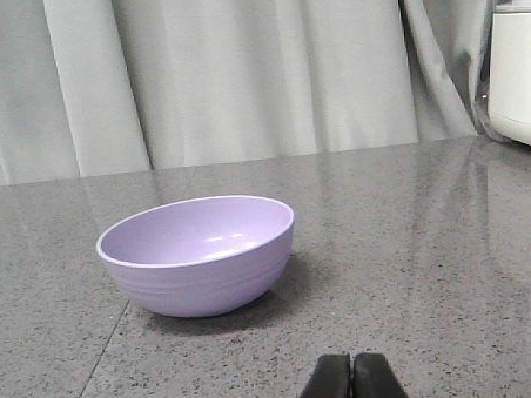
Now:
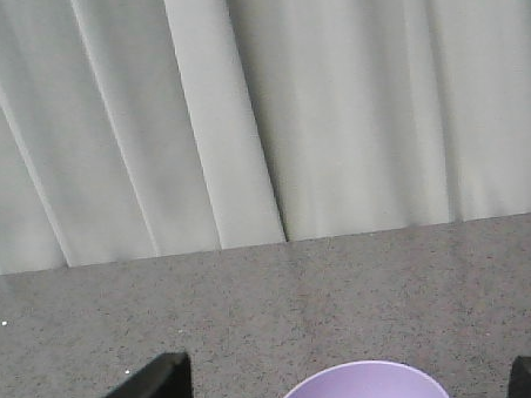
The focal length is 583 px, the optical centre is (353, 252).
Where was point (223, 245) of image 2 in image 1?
[83, 174]
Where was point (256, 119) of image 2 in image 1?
[120, 37]
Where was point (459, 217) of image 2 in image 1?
[326, 149]
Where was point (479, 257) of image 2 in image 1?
[341, 171]
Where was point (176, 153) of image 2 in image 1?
[33, 69]
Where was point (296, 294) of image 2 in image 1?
[156, 200]
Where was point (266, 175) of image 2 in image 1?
[129, 96]
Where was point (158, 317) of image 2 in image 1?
[1, 222]
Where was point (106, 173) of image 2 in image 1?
out of view
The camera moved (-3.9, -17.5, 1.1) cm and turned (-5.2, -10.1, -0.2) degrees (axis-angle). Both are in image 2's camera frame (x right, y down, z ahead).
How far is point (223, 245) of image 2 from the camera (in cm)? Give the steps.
In image 1: (83, 174)
Lens distortion: small
Corrected for the turn = (83, 174) rotated by (5.2, 10.1, 0.2) degrees = (197, 125)
Disparity in y = 125 - 245 = -120 px
Pixels from centre = 125 - 252 = -127 px
Depth = (focal length · move down - pixels from centre · move ahead) / disparity = (583 · (-17.5) - (-127) · 1.1) / (-120) = (-10202.5 - (-139.7)) / (-120) = -10062.8 / (-120) = 83.9 cm
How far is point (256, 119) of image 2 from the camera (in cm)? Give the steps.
In image 1: (120, 37)
Lens distortion: small
Corrected for the turn = (120, 37) rotated by (5.2, 10.1, 0.2) degrees = (227, -13)
Disparity in y = -13 - 119 = -132 px
Pixels from centre = -13 - 252 = -265 px
Depth = (focal length · move down - pixels from centre · move ahead) / disparity = (583 · (-17.5) - (-265) · 1.1) / (-132) = (-10202.5 - (-291.5)) / (-132) = -9911 / (-132) = 75.1 cm
